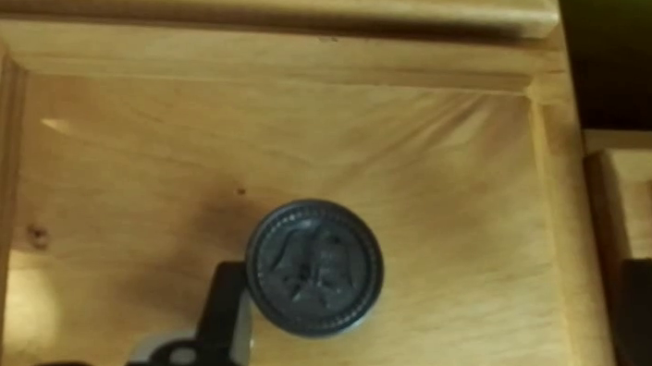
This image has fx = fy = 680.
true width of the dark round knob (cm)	3
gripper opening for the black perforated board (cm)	Black perforated board not visible
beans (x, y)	Not visible
